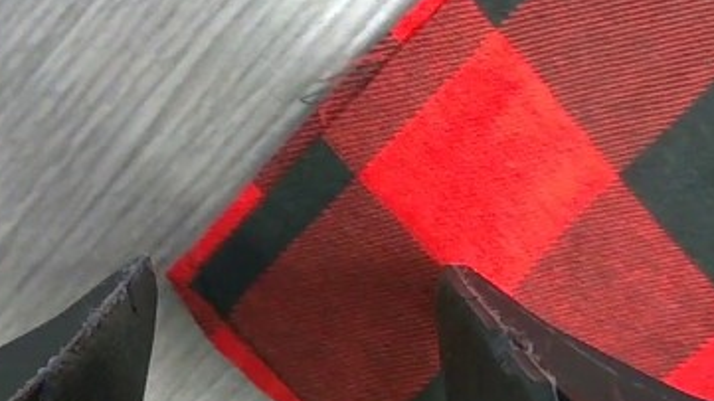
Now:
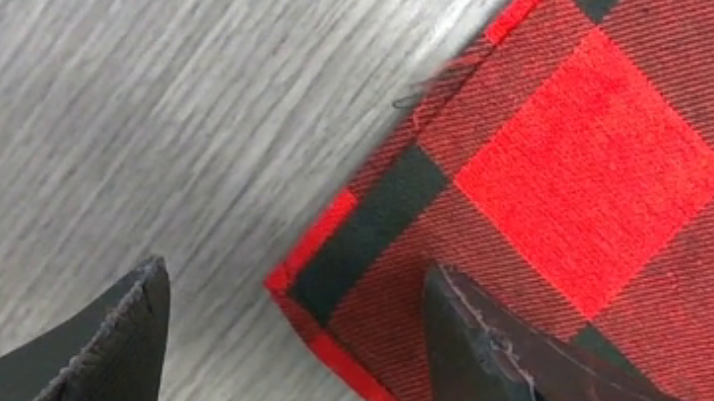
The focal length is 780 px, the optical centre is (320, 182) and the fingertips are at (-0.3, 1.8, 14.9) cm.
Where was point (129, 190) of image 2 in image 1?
[1, 162]
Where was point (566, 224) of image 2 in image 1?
[467, 220]
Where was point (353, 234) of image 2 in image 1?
[258, 228]
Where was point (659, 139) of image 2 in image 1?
[551, 139]
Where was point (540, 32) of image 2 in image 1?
[444, 33]
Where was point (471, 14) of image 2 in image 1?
[362, 2]
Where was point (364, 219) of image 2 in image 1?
[270, 213]
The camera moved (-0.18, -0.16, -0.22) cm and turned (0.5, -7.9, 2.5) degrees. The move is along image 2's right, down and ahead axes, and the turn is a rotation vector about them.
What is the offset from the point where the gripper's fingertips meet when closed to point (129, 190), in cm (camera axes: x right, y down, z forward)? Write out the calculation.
In image 1: (1, 162)
Lens distortion: small, but there's too little parallax to triangulate reliably
Estimated depth ≈ 15.8 cm
Right of the camera = (x - centre x) · depth / focal length = (129 - 320) · 15.8 / 780 = -3.9 cm
Down from the camera = (y - centre y) · depth / focal length = (190 - 182) · 15.8 / 780 = 0.2 cm
From the fingertips = (right, down, depth) - fingertips = (-3.9, 0.2, 15.8) - (-0.3, 1.8, 14.9) = (-3.6, -1.6, 0.9) cm
Between the fingers? no
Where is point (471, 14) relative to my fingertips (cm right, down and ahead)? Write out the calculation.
In image 1: (362, 2)
Lens distortion: small
Corrected for the turn = (362, 2) rotated by (-0.5, 7.9, -2.5) degrees = (463, 2)
Shift in y = 2 - 14 = -12 px
Pixels from centre = 2 - 182 = -180 px
Depth = (focal length · move down - pixels from centre · move ahead) / shift = (780 · (-0.16) - (-180) · (-0.22)) / (-12) = (-124.8 - 39.6) / (-12) = -164.4 / (-12) = 13.7 cm
Right of the camera = (x - centre x) · depth / focal length = (471 - 320) · 13.7 / 780 = 2.7 cm
Down from the camera = (y - centre y) · depth / focal length = (14 - 182) · 13.7 / 780 = -3.0 cm
From the fingertips = (right, down, depth) - fingertips = (2.7, -3.0, 13.7) - (-0.3, 1.8, 14.9) = (3.0, -4.8, -1.2) cm
Between the fingers? no
